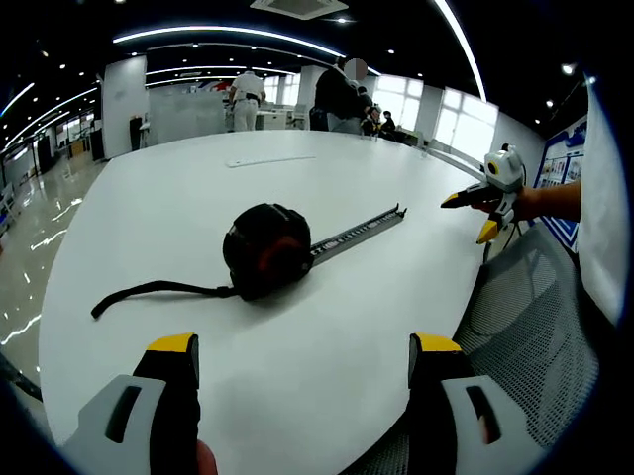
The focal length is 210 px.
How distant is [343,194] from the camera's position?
452 millimetres

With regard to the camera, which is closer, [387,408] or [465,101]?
[387,408]

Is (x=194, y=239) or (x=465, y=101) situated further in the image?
(x=465, y=101)

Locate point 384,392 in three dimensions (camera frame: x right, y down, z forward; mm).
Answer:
(63, 132, 140)

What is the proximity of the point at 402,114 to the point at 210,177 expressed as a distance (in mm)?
6099

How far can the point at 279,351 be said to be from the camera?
162mm

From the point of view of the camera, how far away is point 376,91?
4.925 metres

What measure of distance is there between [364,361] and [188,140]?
1096mm

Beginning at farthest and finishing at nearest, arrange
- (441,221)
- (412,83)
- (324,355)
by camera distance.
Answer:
(412,83), (441,221), (324,355)

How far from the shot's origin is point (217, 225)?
0.294 metres

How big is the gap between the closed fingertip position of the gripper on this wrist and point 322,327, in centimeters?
7.8

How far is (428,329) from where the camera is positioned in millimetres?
197

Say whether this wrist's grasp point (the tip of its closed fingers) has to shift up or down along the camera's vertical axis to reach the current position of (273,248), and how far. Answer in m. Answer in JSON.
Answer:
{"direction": "up", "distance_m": 0.052}

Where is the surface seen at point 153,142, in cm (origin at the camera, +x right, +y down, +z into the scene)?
(-81.5, -50.8, 74.4)

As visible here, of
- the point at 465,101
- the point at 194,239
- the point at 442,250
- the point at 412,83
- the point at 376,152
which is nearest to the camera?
the point at 194,239

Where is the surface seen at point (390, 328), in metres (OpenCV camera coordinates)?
(0.081, 0.091, 0.196)

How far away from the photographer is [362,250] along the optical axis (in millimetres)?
296

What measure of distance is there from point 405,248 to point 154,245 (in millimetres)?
384

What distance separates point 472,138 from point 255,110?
4.992 m

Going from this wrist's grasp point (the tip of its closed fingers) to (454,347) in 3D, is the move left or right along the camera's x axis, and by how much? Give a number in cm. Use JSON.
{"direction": "right", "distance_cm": 7.2}

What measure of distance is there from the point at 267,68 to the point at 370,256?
713.1 centimetres

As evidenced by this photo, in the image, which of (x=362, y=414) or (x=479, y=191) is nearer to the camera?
(x=362, y=414)

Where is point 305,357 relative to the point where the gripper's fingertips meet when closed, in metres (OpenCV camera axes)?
(-0.010, 0.042, 0.046)

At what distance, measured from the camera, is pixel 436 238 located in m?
0.362

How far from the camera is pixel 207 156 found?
0.576 metres

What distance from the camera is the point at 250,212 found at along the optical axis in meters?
0.178

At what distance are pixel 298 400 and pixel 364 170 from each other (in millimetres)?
650
